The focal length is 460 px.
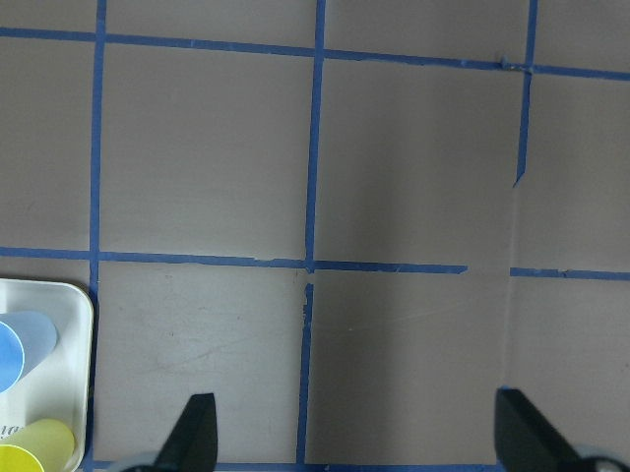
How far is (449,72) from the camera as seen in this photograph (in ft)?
1.728

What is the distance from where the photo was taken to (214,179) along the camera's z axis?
1.688ft

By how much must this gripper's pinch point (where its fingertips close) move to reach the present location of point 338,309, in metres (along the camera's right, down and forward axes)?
(0.011, 0.025, 0.369)

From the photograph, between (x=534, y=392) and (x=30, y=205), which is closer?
(x=30, y=205)

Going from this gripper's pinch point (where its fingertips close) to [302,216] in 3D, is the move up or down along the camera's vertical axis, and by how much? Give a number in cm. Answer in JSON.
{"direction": "up", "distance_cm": 8.2}

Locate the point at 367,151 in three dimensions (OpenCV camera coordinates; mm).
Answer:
(57, -99, 524)

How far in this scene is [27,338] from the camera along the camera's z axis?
44.1cm

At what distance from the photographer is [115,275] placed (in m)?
0.512

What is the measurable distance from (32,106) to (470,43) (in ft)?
1.624

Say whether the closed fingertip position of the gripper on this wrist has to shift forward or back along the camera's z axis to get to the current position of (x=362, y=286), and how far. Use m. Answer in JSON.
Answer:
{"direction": "forward", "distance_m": 0.370}

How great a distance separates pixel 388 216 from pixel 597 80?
297 millimetres

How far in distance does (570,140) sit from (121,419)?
0.614 metres

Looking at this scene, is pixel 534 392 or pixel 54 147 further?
pixel 534 392

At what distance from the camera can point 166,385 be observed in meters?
0.521

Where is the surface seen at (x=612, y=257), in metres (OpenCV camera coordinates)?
(0.355, 0.023, 0.549)

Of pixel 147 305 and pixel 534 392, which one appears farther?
pixel 534 392

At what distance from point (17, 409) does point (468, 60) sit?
647 mm

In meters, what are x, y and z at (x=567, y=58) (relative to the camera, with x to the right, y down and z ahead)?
(0.293, -0.211, 0.535)

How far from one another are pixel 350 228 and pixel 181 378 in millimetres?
258

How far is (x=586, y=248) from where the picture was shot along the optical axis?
0.546m

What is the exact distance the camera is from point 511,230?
0.539 m

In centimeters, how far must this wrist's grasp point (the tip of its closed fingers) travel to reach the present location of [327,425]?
40.8

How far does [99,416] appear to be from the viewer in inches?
20.36

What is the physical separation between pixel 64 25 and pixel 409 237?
0.450 metres

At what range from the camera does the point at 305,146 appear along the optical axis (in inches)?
20.46
